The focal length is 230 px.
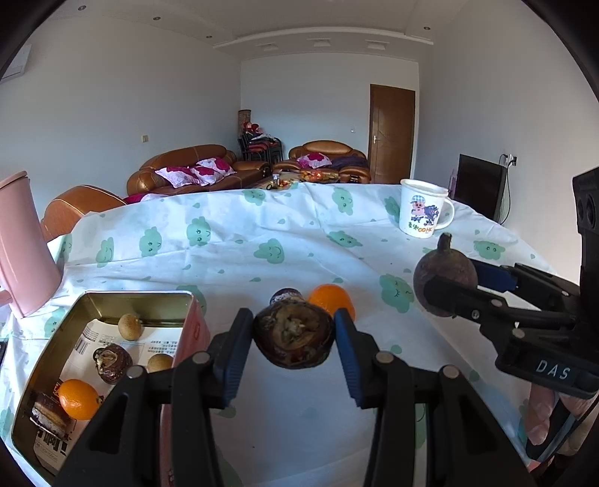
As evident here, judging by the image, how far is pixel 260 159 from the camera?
12.690 ft

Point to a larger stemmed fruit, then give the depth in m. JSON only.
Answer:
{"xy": [443, 268], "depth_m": 0.121}

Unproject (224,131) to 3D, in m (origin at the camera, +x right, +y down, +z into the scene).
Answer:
(-1.271, -2.291, 3.631)

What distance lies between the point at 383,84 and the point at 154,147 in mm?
3991

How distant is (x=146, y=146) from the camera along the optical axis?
2.183 meters

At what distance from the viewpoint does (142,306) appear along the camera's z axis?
18.6 centimetres

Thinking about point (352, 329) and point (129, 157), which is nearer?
point (352, 329)

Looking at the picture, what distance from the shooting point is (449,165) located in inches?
95.86

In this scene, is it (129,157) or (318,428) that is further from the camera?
(129,157)

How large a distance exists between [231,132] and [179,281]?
446.8cm

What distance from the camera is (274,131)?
4064mm

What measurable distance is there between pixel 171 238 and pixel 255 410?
319mm

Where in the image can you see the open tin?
(68, 340)

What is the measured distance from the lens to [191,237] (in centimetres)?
36.2

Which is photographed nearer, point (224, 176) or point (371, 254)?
point (371, 254)

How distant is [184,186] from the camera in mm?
2079

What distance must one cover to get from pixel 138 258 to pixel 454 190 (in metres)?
2.477

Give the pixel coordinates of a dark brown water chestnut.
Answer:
[293, 337]

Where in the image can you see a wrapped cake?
(49, 412)

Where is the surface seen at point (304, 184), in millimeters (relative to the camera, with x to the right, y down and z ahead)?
(24, -147, 452)

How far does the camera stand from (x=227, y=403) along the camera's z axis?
0.064m
